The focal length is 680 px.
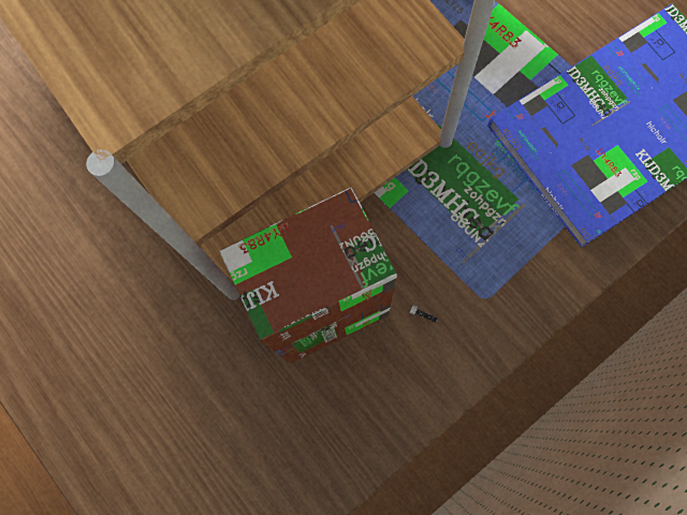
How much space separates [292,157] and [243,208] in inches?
1.93

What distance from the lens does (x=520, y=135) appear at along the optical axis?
2.035 ft

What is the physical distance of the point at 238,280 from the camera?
1.431ft

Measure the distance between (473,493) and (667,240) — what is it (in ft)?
2.203

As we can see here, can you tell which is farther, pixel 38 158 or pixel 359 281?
pixel 38 158

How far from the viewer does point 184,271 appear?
620 mm

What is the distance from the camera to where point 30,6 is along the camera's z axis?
324mm

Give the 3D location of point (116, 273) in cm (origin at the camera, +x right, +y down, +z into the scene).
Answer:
(-21.0, 1.4, 62.2)

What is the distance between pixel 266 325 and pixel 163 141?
0.499ft

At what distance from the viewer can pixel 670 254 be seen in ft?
4.699

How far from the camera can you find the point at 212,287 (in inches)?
24.25

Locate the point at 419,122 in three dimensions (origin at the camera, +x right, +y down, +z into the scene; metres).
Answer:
(0.070, -0.125, 0.633)

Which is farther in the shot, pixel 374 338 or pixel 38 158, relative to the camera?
pixel 38 158

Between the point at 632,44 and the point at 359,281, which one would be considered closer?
the point at 359,281

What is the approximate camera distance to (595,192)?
0.605 m

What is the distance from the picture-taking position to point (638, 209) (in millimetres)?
618

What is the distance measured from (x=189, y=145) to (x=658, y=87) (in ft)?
1.407
